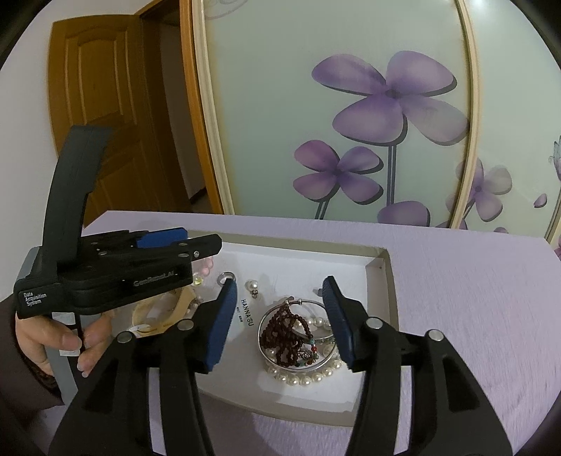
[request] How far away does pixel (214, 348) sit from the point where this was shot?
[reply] About 7.2 cm
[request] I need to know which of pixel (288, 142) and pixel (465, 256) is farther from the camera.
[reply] Pixel (288, 142)
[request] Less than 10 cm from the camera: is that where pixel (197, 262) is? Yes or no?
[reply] No
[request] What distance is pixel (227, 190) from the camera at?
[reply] About 73.5 cm
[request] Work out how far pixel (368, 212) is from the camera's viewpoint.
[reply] About 66.1 cm
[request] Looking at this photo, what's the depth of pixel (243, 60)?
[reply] About 47.9 cm
